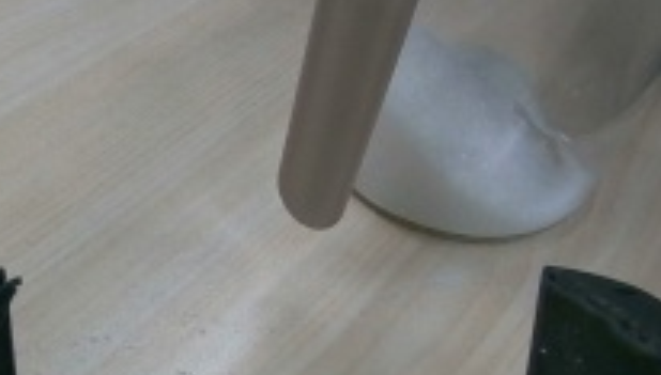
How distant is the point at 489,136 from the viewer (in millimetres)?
175

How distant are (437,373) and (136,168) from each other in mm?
96

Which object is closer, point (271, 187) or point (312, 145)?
point (312, 145)

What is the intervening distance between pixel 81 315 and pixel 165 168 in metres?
0.053

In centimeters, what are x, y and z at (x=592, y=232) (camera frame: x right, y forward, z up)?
(7.0, 20.2, -1.3)

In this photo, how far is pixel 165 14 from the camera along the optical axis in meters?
0.242

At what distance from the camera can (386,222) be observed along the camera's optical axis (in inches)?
7.55

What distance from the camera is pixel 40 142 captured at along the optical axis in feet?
0.621

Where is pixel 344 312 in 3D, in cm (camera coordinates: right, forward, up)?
(0.3, 16.9, -3.0)

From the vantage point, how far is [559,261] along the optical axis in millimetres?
193

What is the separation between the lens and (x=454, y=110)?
171mm

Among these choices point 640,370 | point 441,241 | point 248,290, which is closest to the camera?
point 640,370

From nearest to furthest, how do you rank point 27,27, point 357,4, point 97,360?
point 357,4 → point 97,360 → point 27,27

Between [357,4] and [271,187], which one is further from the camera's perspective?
[271,187]

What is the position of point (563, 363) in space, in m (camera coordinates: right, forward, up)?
(0.030, 0.094, -0.023)

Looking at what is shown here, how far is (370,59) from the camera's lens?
12.6 centimetres

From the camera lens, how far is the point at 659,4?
14.8 cm

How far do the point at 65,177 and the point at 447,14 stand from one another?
0.343 feet

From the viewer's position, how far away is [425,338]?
6.60 inches

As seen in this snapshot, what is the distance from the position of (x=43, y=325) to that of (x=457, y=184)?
0.108 m

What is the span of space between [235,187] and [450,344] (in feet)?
0.228

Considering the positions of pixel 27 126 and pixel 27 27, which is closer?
pixel 27 126

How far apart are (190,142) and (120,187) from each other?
2.7 centimetres
